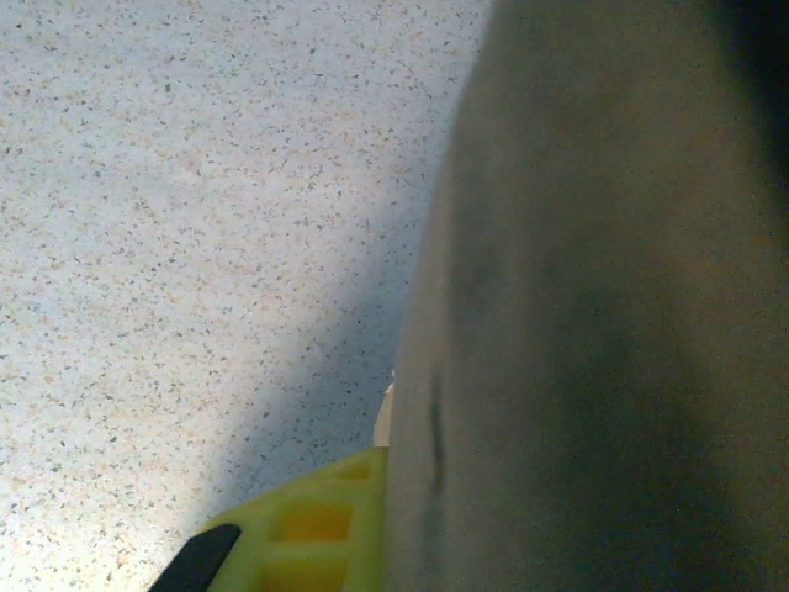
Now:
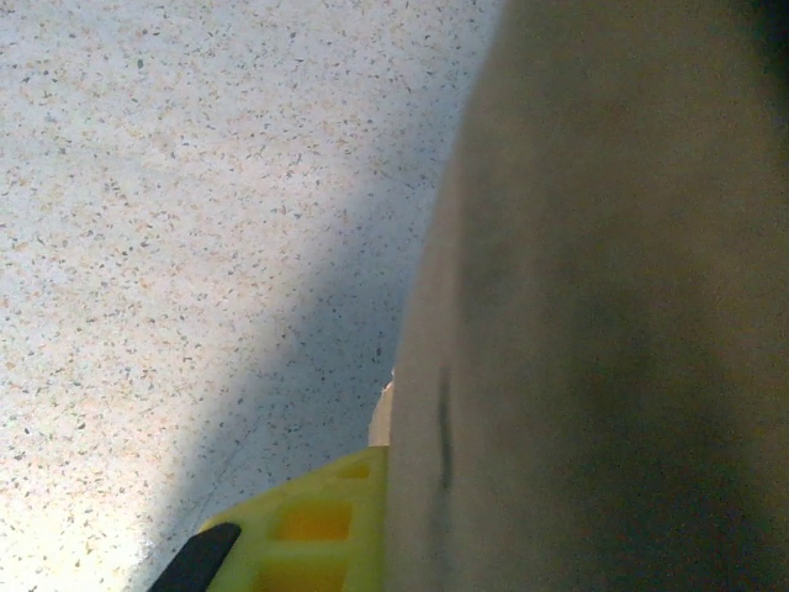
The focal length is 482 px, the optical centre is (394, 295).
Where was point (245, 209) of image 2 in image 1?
[269, 222]
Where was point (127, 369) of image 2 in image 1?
[156, 383]
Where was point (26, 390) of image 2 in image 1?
[62, 403]
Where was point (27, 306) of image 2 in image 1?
[64, 322]
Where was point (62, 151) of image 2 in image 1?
[96, 174]
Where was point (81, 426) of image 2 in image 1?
[113, 439]
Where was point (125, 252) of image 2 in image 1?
[153, 268]
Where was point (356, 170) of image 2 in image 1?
[378, 179]
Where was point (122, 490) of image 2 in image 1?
[151, 504]
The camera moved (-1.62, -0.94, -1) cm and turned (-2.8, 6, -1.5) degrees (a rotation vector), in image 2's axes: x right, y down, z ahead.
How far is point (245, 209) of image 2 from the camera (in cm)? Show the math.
In image 1: (269, 222)
Lens distortion: small
Without the rotation = (269, 222) rotated by (2.8, -6, 1.5) degrees = (214, 191)
Parallax in x = 214 − 245 = -31 px
Pixels from centre = 214 − 394 = -180 px
Depth = (focal length × move right − pixels from centre × move ahead) / parallax = (482 × (-1.62) − (-180) × (-1)) / (-31) = (-780.84 − 180) / (-31) = -960.84 / (-31) = 31.0 cm
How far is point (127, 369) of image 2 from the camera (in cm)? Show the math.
In image 1: (156, 383)
Lens distortion: small
Without the rotation = (156, 383) rotated by (2.8, -6, 1.5) degrees = (90, 356)
Parallax in x = 90 − 127 = -37 px
Pixels from centre = 90 − 394 = -304 px
Depth = (focal length × move right − pixels from centre × move ahead) / parallax = (482 × (-1.62) − (-304) × (-1)) / (-37) = (-780.84 − 304) / (-37) = -1084.84 / (-37) = 29.3 cm
